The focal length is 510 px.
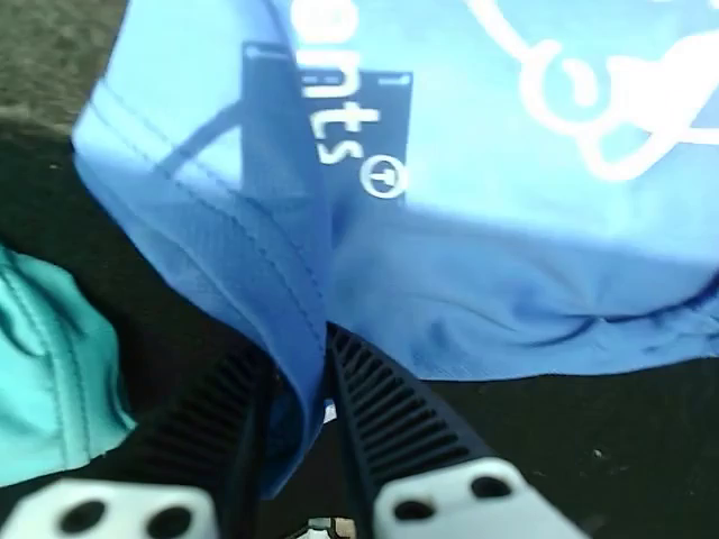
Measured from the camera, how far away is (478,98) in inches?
4.96

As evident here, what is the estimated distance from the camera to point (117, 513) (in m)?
0.07

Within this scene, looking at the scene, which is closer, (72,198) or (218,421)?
(218,421)

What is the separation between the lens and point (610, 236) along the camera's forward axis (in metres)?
0.14

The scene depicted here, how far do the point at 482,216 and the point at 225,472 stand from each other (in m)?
0.09

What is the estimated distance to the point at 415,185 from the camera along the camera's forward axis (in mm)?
133

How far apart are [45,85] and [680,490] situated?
0.29 meters

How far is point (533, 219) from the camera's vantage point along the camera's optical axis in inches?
5.40

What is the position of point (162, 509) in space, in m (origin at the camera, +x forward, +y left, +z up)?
(0.071, 0.026, -0.034)

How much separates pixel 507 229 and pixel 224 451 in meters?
0.09

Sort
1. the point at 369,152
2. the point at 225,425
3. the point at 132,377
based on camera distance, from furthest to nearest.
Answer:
1. the point at 132,377
2. the point at 369,152
3. the point at 225,425

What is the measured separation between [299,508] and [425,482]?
0.612 ft

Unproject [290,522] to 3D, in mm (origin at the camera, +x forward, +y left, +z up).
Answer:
(249, 28, -126)

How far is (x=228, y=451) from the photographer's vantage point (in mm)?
88

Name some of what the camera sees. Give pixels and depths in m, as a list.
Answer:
- blue shirt (506, 225): 0.137 m

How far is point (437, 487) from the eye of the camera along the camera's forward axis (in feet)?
0.25

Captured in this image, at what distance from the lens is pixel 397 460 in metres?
0.09
